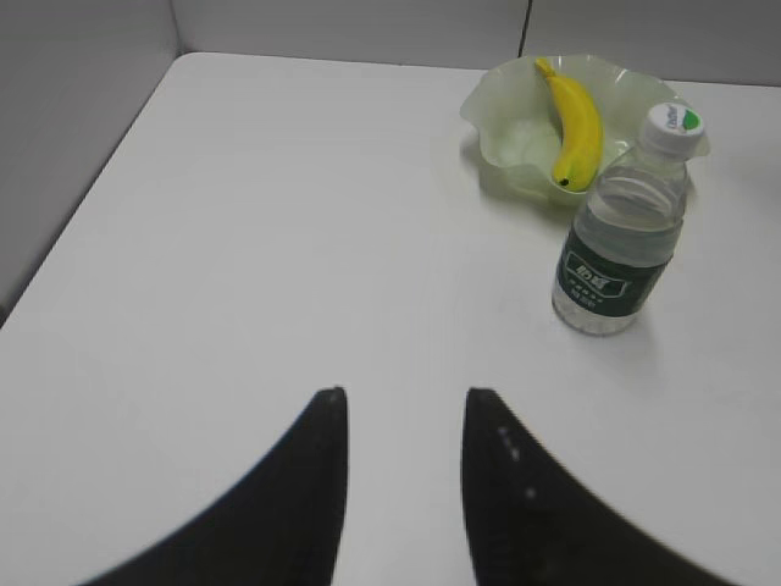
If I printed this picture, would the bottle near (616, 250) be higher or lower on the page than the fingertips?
higher
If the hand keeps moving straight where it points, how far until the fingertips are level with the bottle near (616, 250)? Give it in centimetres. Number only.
26.0
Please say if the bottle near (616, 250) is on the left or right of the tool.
right
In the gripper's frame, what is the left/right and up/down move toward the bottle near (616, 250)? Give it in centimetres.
13.8 to the right; 4.8 down
